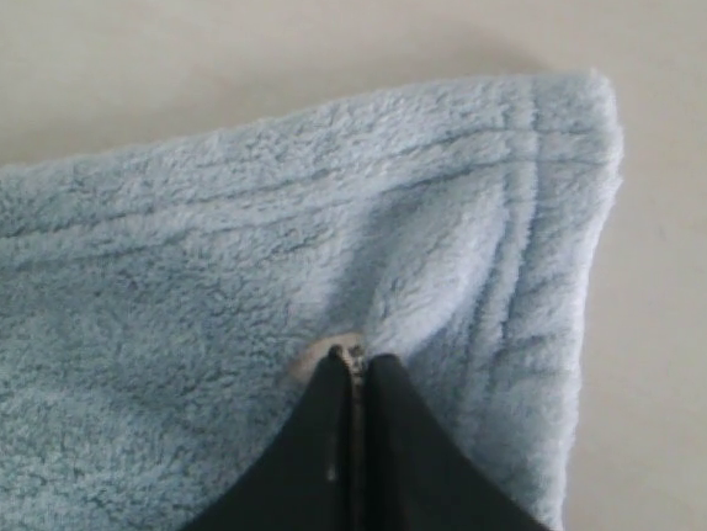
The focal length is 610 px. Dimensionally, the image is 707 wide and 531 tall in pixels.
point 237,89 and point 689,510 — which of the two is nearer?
point 689,510

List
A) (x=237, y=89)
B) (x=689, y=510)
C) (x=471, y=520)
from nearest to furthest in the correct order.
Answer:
(x=471, y=520), (x=689, y=510), (x=237, y=89)

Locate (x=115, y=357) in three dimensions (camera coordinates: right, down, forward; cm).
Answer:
(-5.2, 2.0, 13.5)

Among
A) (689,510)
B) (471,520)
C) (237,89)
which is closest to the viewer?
(471,520)

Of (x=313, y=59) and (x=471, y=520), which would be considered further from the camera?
(x=313, y=59)

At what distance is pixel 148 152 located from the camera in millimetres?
137

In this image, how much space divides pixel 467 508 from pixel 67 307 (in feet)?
0.338

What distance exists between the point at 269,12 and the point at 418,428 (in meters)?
0.103

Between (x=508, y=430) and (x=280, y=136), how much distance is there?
0.078 metres

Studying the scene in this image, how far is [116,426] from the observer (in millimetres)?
132

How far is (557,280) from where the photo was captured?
0.124 metres

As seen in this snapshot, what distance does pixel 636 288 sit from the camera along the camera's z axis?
123 millimetres

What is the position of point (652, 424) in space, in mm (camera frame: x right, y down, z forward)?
(59, 31, 121)

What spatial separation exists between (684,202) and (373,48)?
75 millimetres

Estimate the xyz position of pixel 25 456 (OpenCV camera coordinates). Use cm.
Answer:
(-6.9, 4.0, 13.1)

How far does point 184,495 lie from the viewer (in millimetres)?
129

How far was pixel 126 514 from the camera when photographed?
0.129 metres

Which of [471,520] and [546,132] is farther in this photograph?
[546,132]

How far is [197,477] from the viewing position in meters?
0.129

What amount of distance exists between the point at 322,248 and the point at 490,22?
2.54 inches

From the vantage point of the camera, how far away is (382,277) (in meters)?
0.128

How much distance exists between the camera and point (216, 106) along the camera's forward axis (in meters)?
0.144

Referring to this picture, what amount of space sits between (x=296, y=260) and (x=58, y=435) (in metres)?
0.062
